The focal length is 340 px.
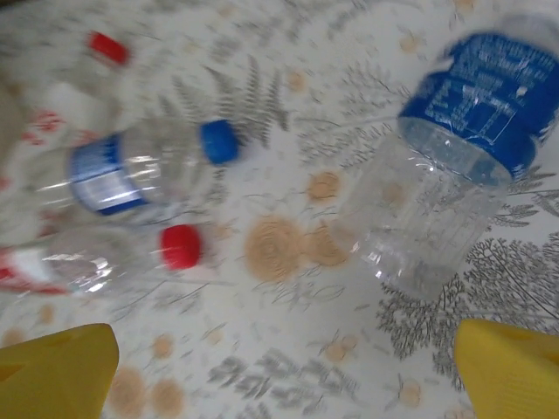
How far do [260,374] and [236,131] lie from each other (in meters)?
0.176

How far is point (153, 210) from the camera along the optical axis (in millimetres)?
283

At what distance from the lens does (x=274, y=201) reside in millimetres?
242

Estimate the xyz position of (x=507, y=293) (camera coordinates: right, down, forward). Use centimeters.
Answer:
(12.2, 4.6, 18.4)

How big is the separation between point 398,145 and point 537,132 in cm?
7.9

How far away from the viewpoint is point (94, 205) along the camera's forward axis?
240 millimetres

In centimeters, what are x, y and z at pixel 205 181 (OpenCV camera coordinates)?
(-6.0, -2.2, 26.6)

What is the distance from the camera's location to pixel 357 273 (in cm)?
21.5

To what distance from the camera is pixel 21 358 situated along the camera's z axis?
71mm

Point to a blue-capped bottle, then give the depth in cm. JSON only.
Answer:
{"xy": [132, 171], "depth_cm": 23.0}

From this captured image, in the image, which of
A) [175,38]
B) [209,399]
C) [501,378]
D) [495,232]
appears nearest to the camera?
[501,378]

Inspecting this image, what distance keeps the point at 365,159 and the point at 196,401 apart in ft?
0.689

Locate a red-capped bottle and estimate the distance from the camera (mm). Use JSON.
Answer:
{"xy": [113, 257], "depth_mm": 259}

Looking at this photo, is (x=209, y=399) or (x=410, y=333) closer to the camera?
(x=410, y=333)

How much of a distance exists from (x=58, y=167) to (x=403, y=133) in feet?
0.759

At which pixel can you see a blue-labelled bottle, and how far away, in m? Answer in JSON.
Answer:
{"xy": [454, 140], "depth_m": 0.150}

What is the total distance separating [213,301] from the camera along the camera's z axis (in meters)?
0.251

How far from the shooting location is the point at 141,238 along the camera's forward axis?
28.4 cm

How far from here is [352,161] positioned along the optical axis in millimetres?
225

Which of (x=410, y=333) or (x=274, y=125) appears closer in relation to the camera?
(x=410, y=333)
